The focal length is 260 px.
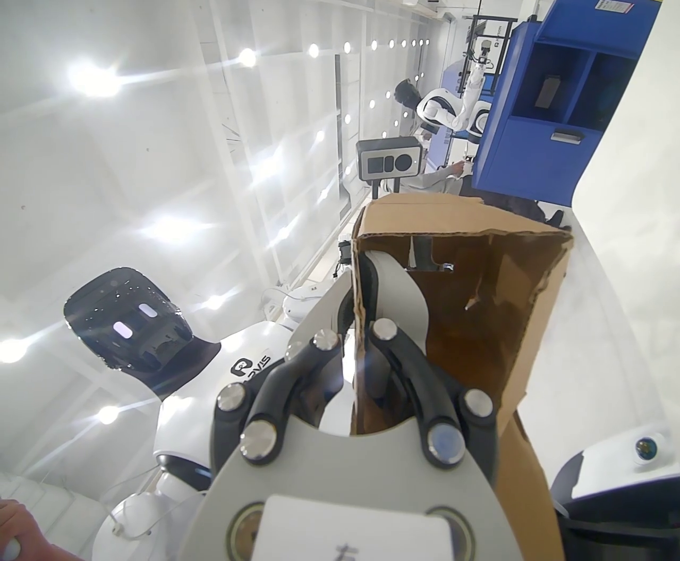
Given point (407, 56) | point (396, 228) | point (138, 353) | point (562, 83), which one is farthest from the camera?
point (407, 56)

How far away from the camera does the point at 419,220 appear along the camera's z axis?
0.116 meters

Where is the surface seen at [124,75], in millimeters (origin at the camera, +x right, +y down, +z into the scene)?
(-2276, -1858, 2223)

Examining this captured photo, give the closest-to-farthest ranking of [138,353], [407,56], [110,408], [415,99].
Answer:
[138,353] → [415,99] → [110,408] → [407,56]

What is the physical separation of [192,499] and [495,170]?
132.4cm

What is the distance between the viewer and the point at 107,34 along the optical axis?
200.8 centimetres

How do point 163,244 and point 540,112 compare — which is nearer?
point 540,112

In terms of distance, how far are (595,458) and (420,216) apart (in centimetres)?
96.5

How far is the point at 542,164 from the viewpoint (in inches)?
38.55

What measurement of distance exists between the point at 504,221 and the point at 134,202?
3.521 metres

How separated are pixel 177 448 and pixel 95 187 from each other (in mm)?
3131

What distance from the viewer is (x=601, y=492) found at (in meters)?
0.547

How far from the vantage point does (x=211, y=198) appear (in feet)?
10.807

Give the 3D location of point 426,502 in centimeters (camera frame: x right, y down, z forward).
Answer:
(1.5, 4.8, 4.8)

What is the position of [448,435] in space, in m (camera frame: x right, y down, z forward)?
(0.022, 0.040, 0.058)

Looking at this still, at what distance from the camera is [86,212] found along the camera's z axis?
2.228m

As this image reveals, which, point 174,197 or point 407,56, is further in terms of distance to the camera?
point 407,56

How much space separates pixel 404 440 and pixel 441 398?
0.050ft

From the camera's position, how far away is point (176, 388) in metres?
0.432

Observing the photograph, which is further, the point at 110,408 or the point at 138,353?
the point at 110,408

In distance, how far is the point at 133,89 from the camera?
2.324m

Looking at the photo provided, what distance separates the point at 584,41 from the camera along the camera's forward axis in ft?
2.378

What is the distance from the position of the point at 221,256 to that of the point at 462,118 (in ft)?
11.022
